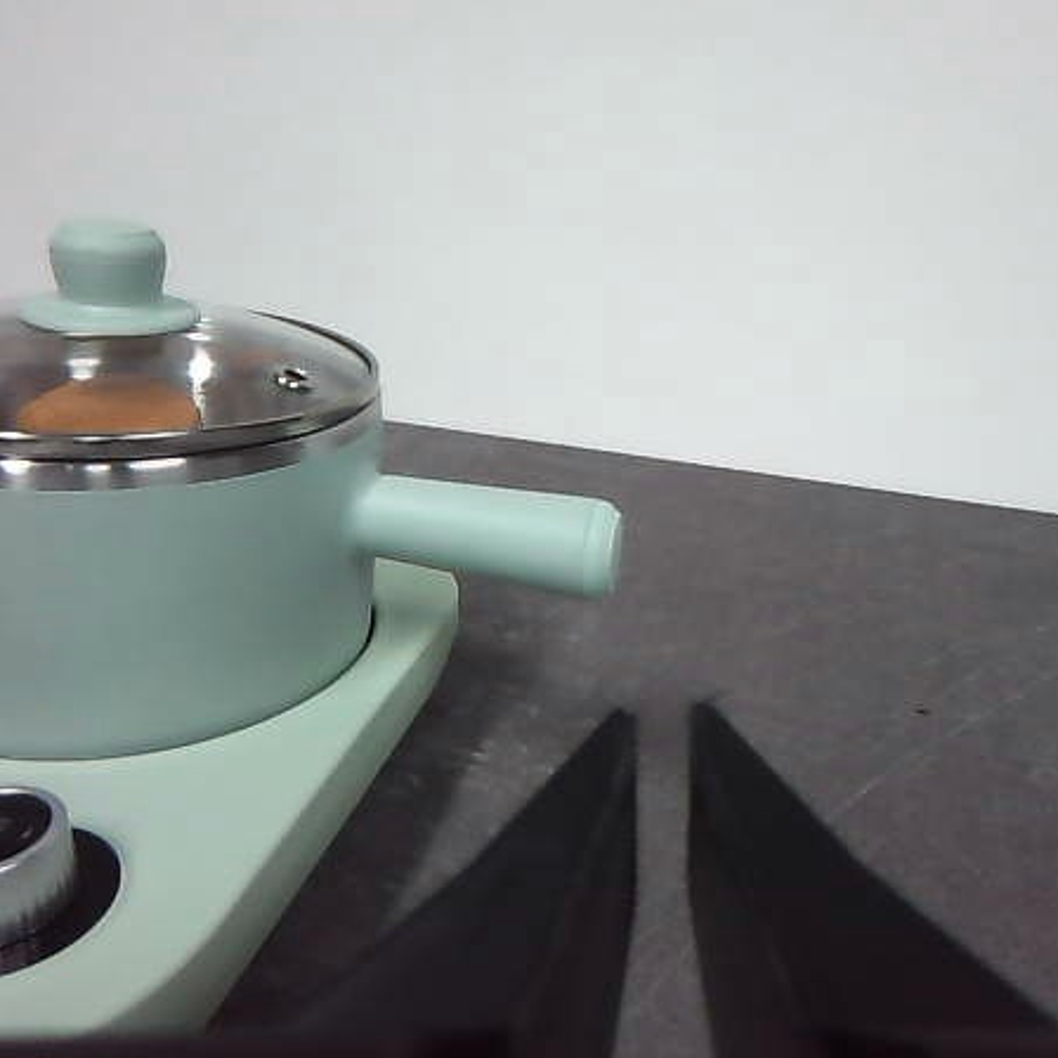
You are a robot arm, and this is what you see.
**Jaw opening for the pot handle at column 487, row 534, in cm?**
2.7 cm.

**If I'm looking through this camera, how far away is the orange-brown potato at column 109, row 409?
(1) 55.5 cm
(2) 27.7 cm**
2

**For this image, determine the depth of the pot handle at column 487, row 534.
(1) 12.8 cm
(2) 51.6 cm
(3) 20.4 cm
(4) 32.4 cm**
4

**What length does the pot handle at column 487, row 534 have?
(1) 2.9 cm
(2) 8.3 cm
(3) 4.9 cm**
2

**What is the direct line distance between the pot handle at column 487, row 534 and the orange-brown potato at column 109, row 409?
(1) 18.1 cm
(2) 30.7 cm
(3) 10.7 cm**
3

